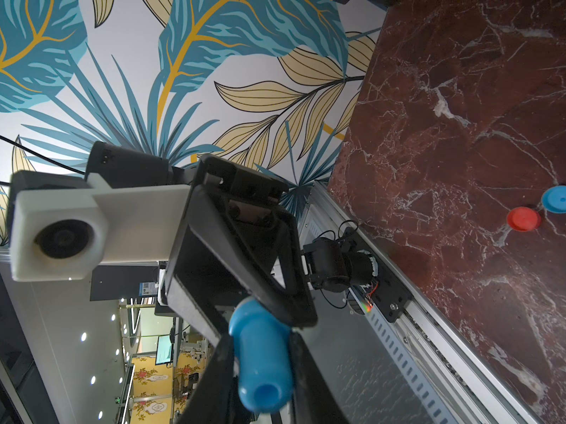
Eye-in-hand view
In camera coordinates, the surface at (172, 288) has a depth of 134 mm.
Relative to the camera, the surface at (114, 52) sits at a depth of 445 mm.
Depth-wise, of the surface at (264, 306) and the surface at (141, 228), the nearer is the surface at (264, 306).
The surface at (391, 211) is at a depth of 482 mm.
The surface at (495, 206) sits 334 mm from the camera.
The segment joining the surface at (131, 165) and the surface at (172, 288) has a length of 107 mm.
Straight-line distance, the surface at (114, 52) to the surface at (495, 206): 686 mm.
Along the camera's viewing axis, the surface at (131, 165) is 181 mm out.
